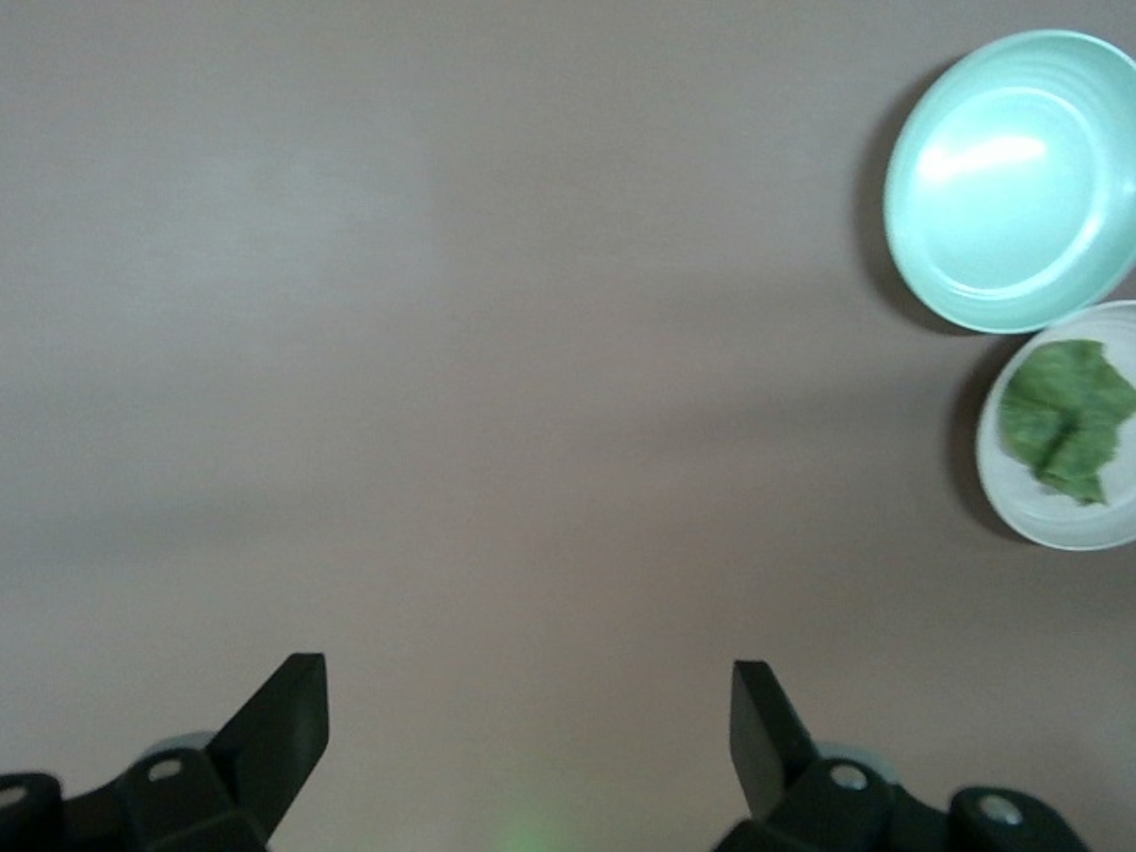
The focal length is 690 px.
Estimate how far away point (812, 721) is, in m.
0.608
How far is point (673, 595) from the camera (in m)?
0.572
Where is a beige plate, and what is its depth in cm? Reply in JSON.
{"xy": [996, 497], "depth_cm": 53.6}
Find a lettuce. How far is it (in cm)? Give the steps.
Location: (1065, 419)
Opposite edges: (1042, 484), (1090, 339)
Span in the image = sqrt((1090 - 1042)^2 + (484 - 339)^2) = 153 px
Real span ≈ 11.6 cm
Distance from the camera = focal length * real span / span in the image = 690 * 11.6 / 153 = 52.3 cm
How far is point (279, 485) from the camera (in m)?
0.534
